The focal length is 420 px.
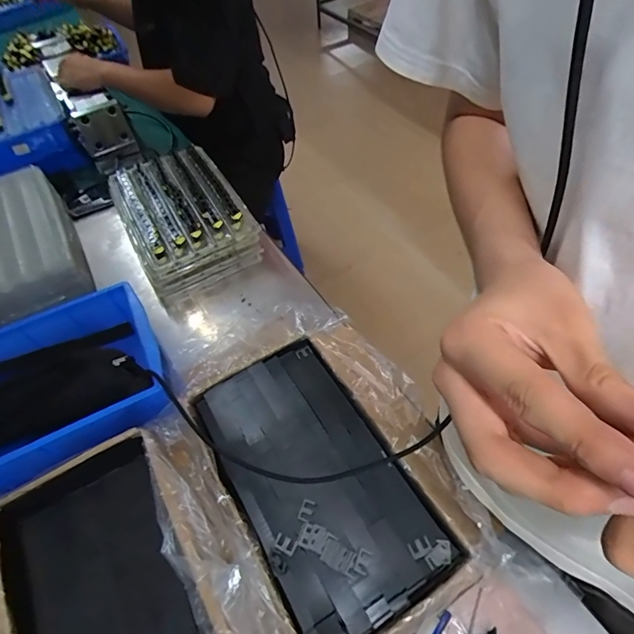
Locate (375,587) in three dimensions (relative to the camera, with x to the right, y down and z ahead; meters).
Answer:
(0.063, 0.293, 0.456)

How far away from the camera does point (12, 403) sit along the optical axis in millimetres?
589

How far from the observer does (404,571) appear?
0.470 m

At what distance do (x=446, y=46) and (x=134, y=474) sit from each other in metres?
0.635

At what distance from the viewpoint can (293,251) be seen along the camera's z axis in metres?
1.527

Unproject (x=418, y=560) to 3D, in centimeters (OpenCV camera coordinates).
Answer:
(11.5, 27.6, 47.7)

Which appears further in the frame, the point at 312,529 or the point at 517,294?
the point at 312,529

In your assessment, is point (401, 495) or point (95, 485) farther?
point (95, 485)

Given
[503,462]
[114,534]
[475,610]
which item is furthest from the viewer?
[114,534]

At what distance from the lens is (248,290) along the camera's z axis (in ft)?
2.648

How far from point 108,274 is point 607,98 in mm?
870

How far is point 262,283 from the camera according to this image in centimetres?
81.7

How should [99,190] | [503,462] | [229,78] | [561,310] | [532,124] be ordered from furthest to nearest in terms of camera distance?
[99,190] > [229,78] > [532,124] > [561,310] > [503,462]

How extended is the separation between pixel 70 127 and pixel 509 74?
1.018 metres

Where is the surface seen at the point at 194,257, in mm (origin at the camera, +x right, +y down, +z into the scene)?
(-222, -108, 760)

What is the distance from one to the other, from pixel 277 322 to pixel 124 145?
0.640 metres

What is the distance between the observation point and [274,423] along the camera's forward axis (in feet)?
1.910

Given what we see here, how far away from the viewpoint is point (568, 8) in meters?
0.225

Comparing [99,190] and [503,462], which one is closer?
[503,462]

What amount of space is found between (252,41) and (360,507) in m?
1.060

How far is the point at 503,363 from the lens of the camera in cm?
17.8

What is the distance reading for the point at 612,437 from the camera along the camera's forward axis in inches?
5.52

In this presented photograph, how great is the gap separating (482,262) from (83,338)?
2.292 feet
